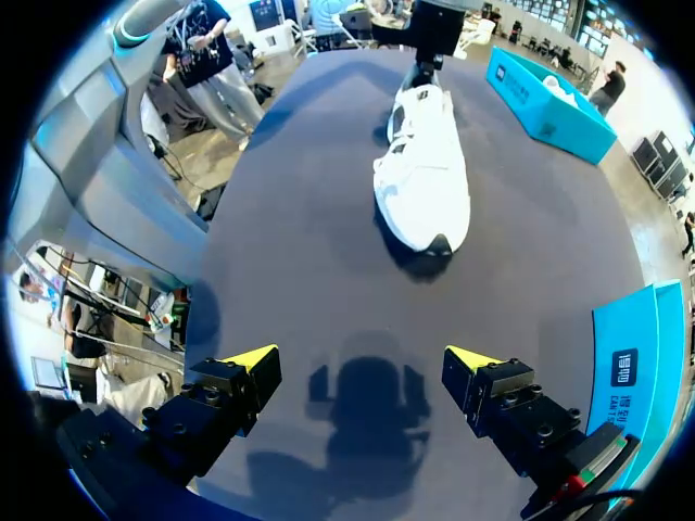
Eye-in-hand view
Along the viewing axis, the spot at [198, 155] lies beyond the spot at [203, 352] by 53.2 inches.
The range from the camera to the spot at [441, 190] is 8.6 inches.
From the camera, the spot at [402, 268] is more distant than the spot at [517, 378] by 8.3 inches.
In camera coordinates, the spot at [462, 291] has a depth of 10.2 inches.
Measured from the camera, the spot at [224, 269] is 11.4 inches away.
